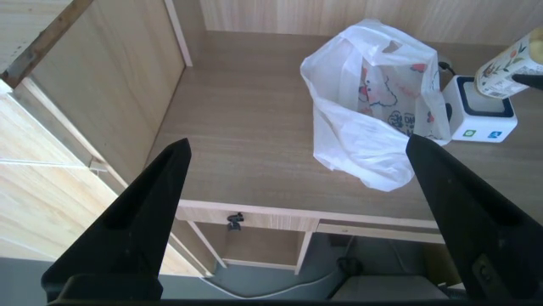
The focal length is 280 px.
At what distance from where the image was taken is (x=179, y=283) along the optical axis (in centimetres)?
101.8

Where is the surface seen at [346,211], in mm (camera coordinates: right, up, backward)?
(118, -82, -439)

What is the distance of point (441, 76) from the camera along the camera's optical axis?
0.61 meters

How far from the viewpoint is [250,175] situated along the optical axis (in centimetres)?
47.5

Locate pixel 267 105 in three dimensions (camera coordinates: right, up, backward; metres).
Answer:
(-0.006, 0.105, -0.564)

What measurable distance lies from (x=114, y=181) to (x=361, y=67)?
19.36 inches

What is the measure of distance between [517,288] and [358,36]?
530 mm

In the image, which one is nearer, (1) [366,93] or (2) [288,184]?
(2) [288,184]

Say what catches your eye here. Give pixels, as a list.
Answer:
- bag [365, 110]

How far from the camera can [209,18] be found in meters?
0.68

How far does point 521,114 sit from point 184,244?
2.585ft

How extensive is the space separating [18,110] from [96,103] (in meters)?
0.09

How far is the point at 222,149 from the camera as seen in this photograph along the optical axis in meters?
0.51

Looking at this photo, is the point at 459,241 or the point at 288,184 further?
the point at 288,184

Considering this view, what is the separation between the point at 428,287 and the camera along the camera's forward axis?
3.245 ft

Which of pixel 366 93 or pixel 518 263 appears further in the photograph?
pixel 366 93

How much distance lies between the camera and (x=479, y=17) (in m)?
0.61

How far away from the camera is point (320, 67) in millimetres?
554
